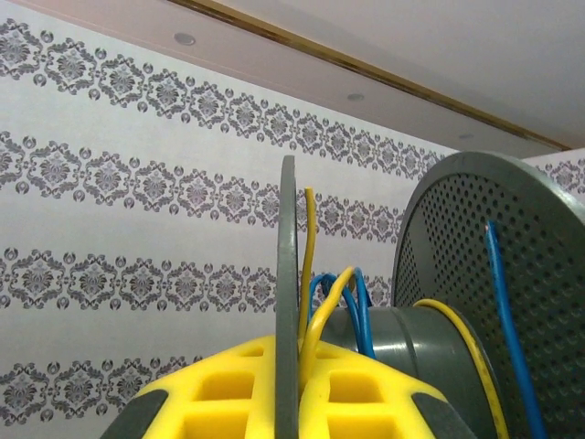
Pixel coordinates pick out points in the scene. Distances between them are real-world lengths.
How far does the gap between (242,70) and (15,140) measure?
1.42 meters

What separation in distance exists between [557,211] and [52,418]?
550 mm

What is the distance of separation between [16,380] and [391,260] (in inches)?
23.64

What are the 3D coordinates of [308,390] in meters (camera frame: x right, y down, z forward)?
(0.004, 0.031, 0.066)

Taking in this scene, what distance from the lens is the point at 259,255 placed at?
56.9cm

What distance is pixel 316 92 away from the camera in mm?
1884

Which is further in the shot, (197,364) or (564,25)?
(564,25)

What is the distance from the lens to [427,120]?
2.16 m

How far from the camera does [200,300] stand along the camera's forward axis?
0.52m

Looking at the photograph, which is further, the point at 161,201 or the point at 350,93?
the point at 350,93

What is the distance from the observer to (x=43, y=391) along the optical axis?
1.410ft

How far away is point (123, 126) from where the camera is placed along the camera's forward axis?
0.48 m

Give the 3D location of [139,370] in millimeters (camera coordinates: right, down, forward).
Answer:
(-198, 200, 481)

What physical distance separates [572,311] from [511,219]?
0.03m

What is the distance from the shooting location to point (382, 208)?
2.269 ft

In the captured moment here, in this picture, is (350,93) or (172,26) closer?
(172,26)

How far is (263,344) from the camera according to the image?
85 mm
